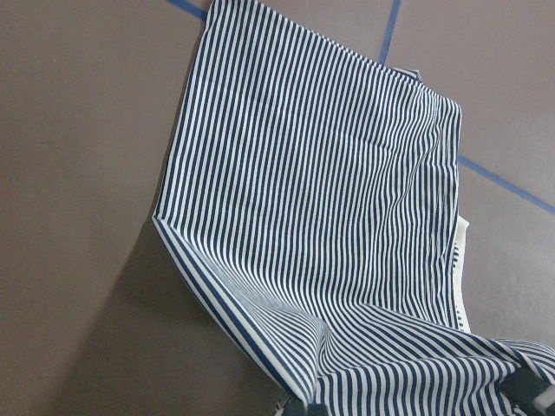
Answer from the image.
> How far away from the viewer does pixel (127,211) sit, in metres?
That's 0.34 m.
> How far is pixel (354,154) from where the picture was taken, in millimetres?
It's about 423 mm away.
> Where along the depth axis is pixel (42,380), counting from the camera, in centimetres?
Maybe 30 cm.
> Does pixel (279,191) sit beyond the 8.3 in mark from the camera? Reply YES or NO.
YES
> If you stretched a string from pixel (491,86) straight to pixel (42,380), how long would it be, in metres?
It comes to 0.59 m.
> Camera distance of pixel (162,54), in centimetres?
Roughly 37 cm from the viewpoint.
